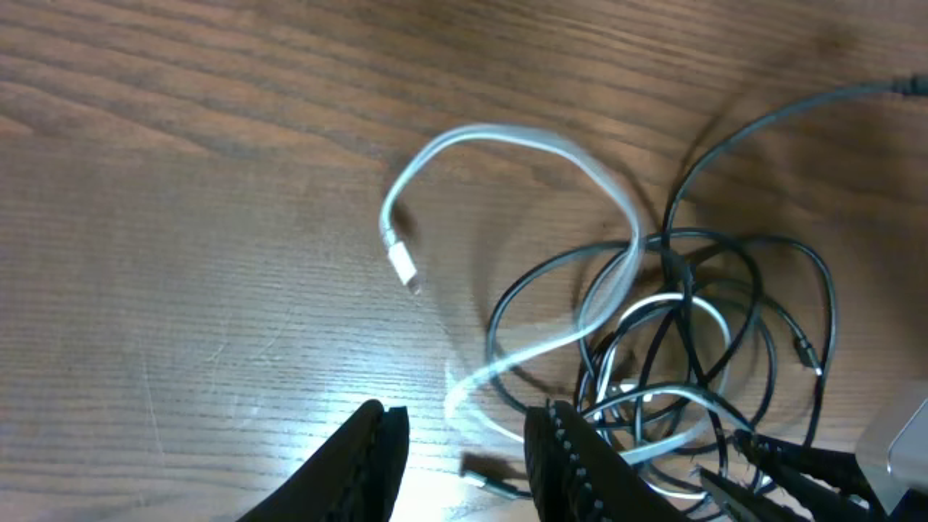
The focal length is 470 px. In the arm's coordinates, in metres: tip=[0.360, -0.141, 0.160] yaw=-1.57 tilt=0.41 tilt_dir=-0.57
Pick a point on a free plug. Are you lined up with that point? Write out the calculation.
Free plug: pixel (402, 264)
Where the gripper would land: (395, 289)
Offset right in the picture ~ 0.004 m
Offset up in the picture ~ 0.013 m
Picture right, in the arm's axes = (cos(yaw), sin(yaw)) = (cos(-1.57), sin(-1.57)) = (0.001, -1.000)
Picture up, in the arm's axes = (-sin(yaw), cos(yaw)) = (1.000, 0.001)
Move = offset right * picture right + offset up * picture up = 0.004 * (0.001, -1.000) + 0.013 * (1.000, 0.001) = (0.013, -0.004) m
Target = tip + move = (0.360, -0.141) + (0.013, -0.004) = (0.373, -0.145) m
Distance to move = sqrt(0.013**2 + (-0.004)**2) = 0.014 m
Lined up (within 0.02 m)? 0.014 < 0.02, so yes
